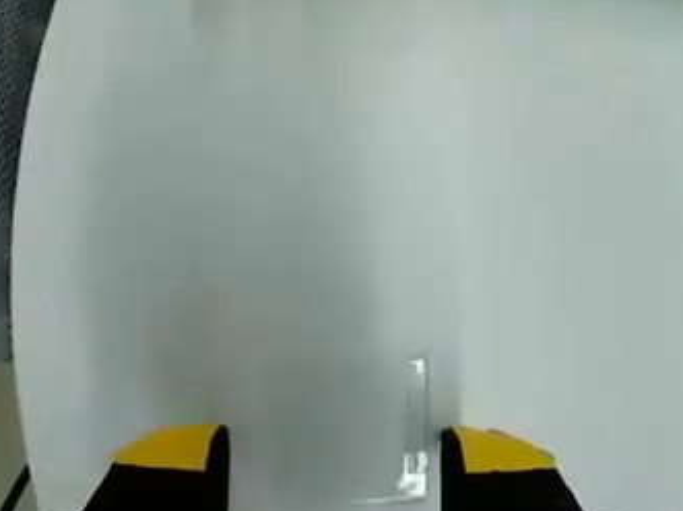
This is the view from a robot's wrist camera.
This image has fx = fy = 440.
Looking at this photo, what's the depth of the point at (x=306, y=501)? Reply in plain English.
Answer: It's 0.120 meters away.
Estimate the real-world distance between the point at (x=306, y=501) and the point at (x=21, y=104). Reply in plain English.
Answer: They're about 0.184 meters apart.
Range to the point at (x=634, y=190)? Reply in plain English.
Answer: Close to 0.129 meters.
